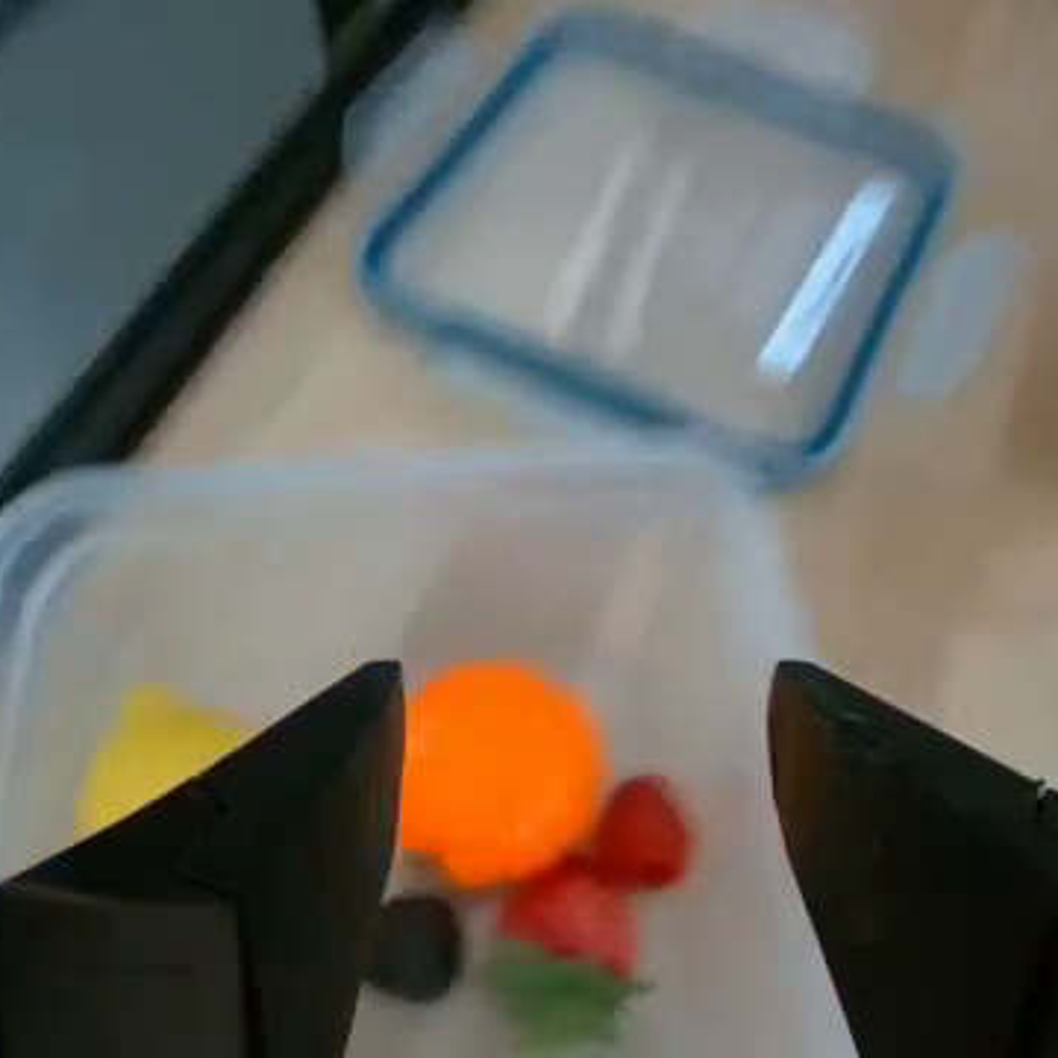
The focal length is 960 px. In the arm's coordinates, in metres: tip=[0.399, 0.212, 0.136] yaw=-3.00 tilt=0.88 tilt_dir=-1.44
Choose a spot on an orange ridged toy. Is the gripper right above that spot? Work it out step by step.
Orange ridged toy: pixel (506, 762)
Spot straight below the gripper: (546, 885)
Gap right in the picture ≈ -0.009 m
Gap up in the picture ≈ 0.024 m
Picture right, in the arm's axes = (cos(yaw), sin(yaw)) = (cos(-3.00), sin(-3.00)) = (-0.990, -0.141)
Picture up, in the arm's axes = (-sin(yaw), cos(yaw)) = (0.141, -0.990)
Move = gap right · picture right + gap up · picture up = -0.009 · (-0.990, -0.141) + 0.024 · (0.141, -0.990) = (0.012, -0.022) m
Goal = tip + move = (0.399, 0.212) + (0.012, -0.022) = (0.411, 0.190) m
Distance to move = √(0.012² + (-0.022)²) = 0.025 m
Lined up (within 0.02 m)? 0.025 ≥ 0.02, so no
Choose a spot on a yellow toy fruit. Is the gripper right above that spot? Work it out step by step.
Yellow toy fruit: pixel (166, 739)
Spot straight below the gripper: (546, 885)
Gap right in the picture ≈ -0.084 m
Gap up in the picture ≈ 0.029 m
Picture right, in the arm's axes = (cos(yaw), sin(yaw)) = (cos(-3.00), sin(-3.00)) = (-0.990, -0.141)
Picture up, in the arm's axes = (-sin(yaw), cos(yaw)) = (0.141, -0.990)
Move = gap right · picture right + gap up · picture up = -0.084 · (-0.990, -0.141) + 0.029 · (0.141, -0.990) = (0.087, -0.017) m
Goal = tip + move = (0.399, 0.212) + (0.087, -0.017) = (0.486, 0.195) m
Distance to move = √(0.087² + (-0.017)²) = 0.089 m
Lined up (within 0.02 m)? 0.089 ≥ 0.02, so no
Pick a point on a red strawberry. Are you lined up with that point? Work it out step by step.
Red strawberry: pixel (645, 839)
Spot straight below the gripper: (546, 885)
Gap right in the picture ≈ 0.023 m
Gap up in the picture ≈ 0.012 m
Picture right, in the arm's axes = (cos(yaw), sin(yaw)) = (cos(-3.00), sin(-3.00)) = (-0.990, -0.141)
Picture up, in the arm's axes = (-sin(yaw), cos(yaw)) = (0.141, -0.990)
Move = gap right · picture right + gap up · picture up = 0.023 · (-0.990, -0.141) + 0.012 · (0.141, -0.990) = (-0.021, -0.015) m
Goal = tip + move = (0.399, 0.212) + (-0.021, -0.015) = (0.378, 0.197) m
Distance to move = √((-0.021)² + (-0.015)²) = 0.026 m
Lined up (within 0.02 m)? 0.026 ≥ 0.02, so no
